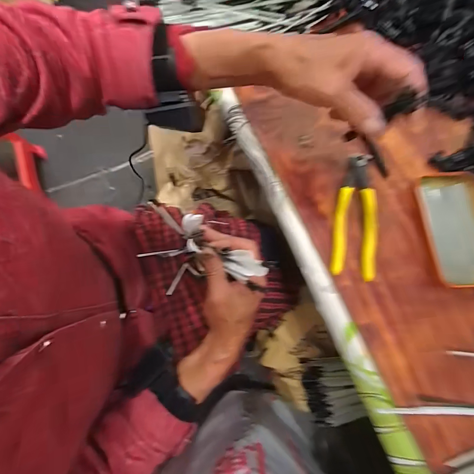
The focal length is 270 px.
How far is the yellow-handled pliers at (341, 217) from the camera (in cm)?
34.7
